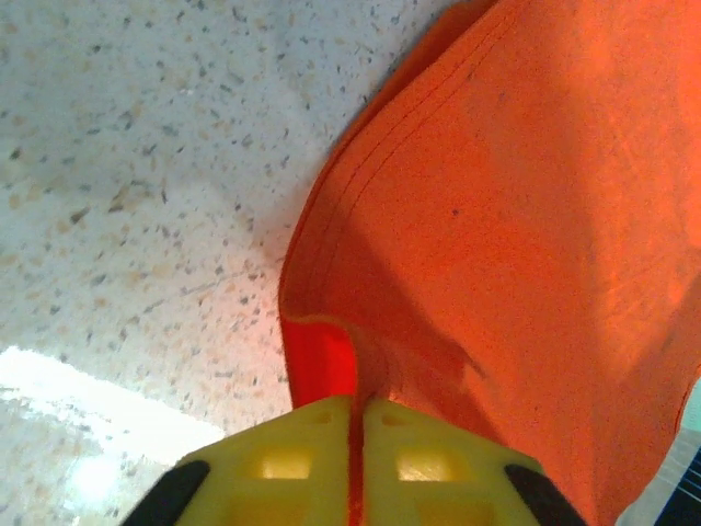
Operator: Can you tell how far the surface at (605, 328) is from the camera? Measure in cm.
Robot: 30.6 centimetres.
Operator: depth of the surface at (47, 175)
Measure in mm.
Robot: 99 millimetres.
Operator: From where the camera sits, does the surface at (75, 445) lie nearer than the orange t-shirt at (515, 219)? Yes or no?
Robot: Yes.
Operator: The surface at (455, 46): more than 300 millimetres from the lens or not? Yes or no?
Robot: No.
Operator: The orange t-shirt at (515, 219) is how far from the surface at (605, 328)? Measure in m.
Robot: 0.157 metres.
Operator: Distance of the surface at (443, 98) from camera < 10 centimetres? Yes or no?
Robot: No.
